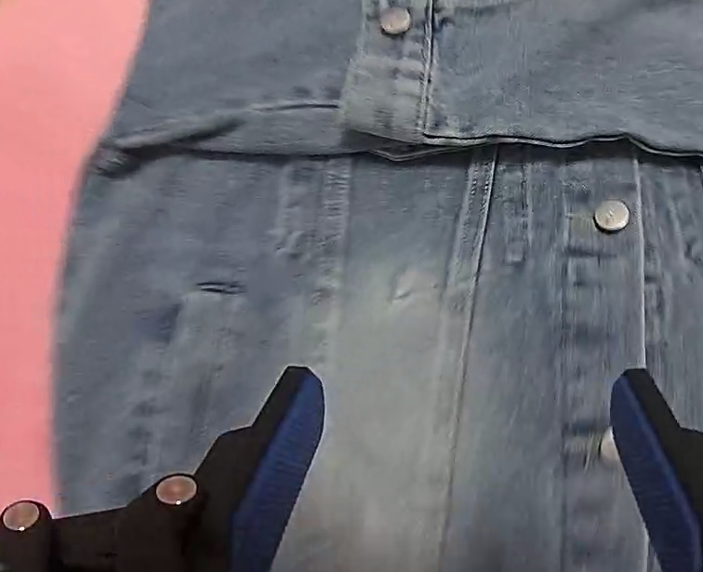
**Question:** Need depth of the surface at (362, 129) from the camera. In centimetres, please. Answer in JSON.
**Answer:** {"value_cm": 30.3}

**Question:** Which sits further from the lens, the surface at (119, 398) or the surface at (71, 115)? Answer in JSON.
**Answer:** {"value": "surface at (71, 115)"}

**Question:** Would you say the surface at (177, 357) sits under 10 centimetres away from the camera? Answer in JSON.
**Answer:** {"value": false}

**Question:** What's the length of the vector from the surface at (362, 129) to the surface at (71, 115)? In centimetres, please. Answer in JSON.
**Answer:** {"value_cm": 22.3}

